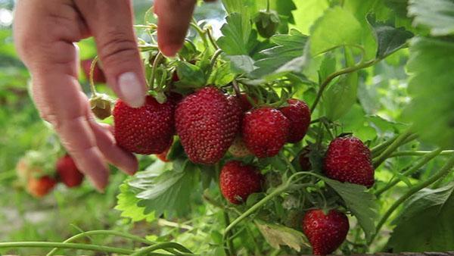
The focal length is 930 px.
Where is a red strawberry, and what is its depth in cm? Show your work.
Pixel: (206, 125)
Edge pixels: (204, 163), (209, 87)
Span in the image = √((209 − 204)² + (163 − 87)²) = 76 px
Physical span ≈ 4.0 cm
Depth = focal length × physical span / span in the image = 930 × 4.0 / 76 = 48.9 cm
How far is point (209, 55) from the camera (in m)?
0.504
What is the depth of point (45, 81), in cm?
44.6
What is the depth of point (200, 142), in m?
0.488
